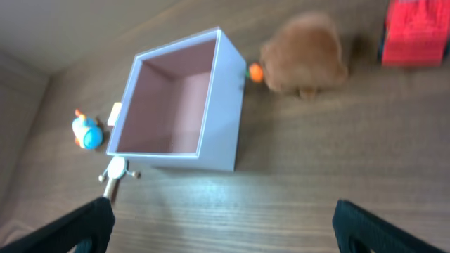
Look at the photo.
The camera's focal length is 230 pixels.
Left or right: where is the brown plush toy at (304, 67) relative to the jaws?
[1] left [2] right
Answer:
2
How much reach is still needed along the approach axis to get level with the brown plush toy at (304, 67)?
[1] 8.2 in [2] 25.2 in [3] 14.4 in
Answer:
1
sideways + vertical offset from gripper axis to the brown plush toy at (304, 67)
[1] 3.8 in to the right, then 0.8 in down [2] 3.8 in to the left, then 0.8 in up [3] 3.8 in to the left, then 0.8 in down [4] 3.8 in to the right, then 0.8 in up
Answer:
4
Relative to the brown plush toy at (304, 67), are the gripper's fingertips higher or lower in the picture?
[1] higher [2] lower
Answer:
2
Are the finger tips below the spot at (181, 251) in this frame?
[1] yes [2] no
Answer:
2
